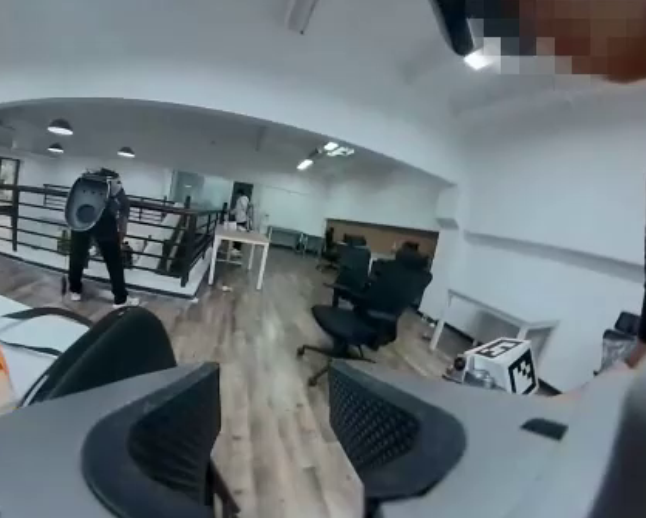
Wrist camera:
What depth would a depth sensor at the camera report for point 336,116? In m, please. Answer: 2.52 m.
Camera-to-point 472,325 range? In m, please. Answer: 3.14 m.
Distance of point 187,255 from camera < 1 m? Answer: Nope.
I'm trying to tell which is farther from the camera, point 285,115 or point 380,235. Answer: Point 380,235.
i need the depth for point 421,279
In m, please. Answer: 1.79 m.
